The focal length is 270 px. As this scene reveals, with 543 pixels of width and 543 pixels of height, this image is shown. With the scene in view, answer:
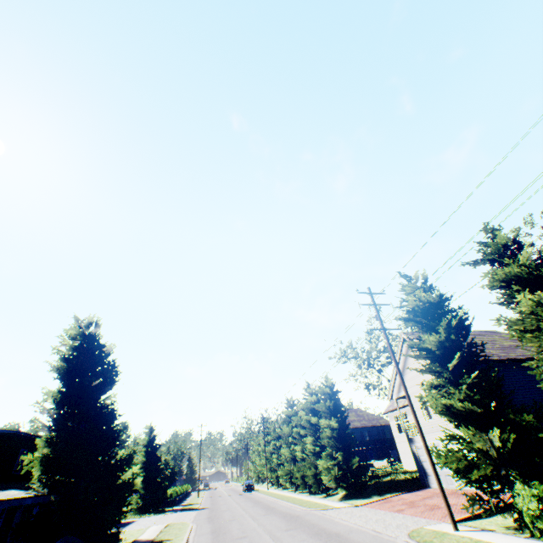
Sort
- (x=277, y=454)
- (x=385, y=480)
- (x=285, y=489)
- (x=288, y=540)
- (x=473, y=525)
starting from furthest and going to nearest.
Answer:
(x=277, y=454), (x=285, y=489), (x=385, y=480), (x=288, y=540), (x=473, y=525)

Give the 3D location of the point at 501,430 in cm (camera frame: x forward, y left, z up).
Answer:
(1177, -998, -689)

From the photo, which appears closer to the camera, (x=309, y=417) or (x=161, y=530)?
(x=161, y=530)

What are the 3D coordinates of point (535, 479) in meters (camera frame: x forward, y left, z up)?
(10.23, -9.96, -7.85)

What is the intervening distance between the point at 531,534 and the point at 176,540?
1695 cm

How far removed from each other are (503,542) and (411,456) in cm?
2555

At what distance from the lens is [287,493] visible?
36.8 meters

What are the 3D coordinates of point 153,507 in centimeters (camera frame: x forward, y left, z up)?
(3562, 1553, -3100)

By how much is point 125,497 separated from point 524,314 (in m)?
23.8

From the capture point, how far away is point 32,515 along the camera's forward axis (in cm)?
1582

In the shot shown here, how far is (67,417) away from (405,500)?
2441 cm

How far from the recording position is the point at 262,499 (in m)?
34.1

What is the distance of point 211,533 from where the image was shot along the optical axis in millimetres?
17125

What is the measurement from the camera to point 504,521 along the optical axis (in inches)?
479

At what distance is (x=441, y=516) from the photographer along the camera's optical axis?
14156 mm

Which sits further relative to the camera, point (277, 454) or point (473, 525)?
point (277, 454)

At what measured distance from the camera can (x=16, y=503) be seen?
583 inches

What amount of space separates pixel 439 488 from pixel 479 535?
181 centimetres

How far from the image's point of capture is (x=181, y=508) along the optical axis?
33.0 meters

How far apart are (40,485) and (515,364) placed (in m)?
31.3

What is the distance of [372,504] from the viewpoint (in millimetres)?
20281

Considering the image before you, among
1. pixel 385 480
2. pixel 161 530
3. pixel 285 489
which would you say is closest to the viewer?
pixel 161 530

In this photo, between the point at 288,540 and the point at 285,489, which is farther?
the point at 285,489
